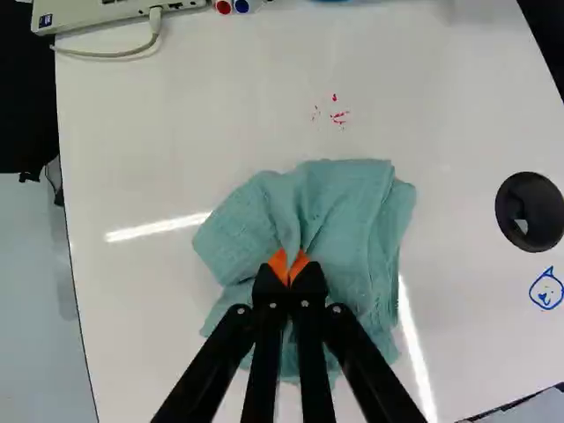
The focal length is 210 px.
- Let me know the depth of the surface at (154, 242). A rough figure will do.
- 22 cm
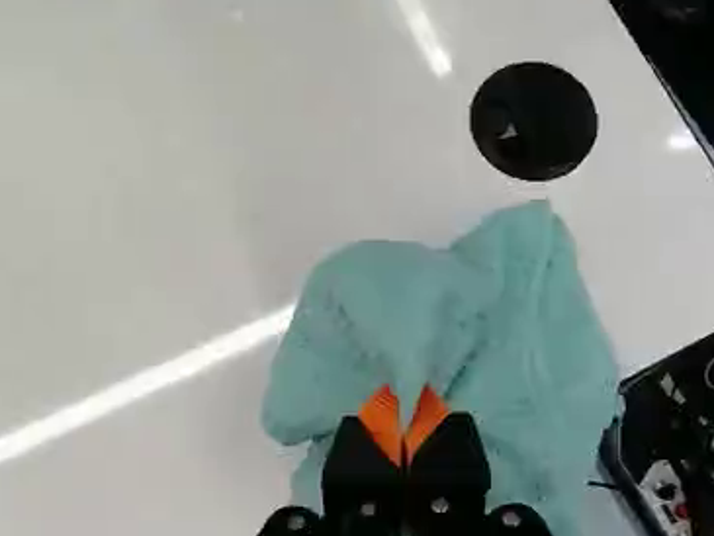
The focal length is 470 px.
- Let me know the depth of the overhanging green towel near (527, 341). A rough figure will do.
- 17 cm
